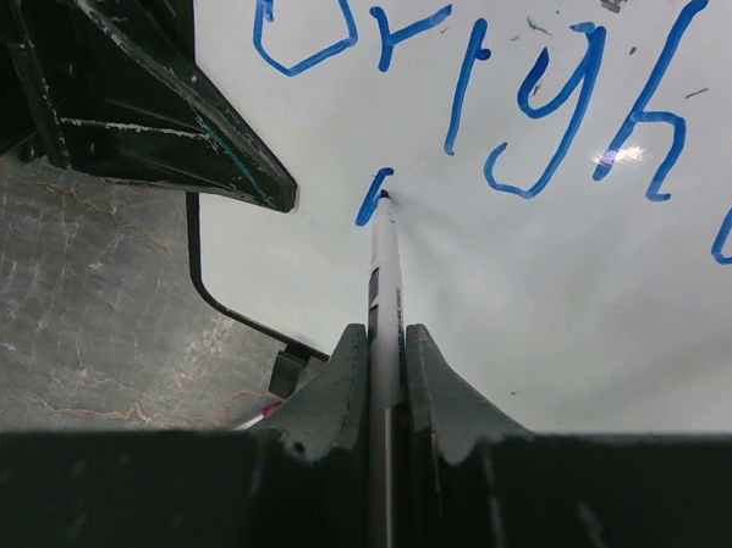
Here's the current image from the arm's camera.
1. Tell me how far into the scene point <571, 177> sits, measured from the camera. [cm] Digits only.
15.3
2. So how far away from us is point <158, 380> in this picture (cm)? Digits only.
29.2
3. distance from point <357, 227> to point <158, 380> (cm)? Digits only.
16.2
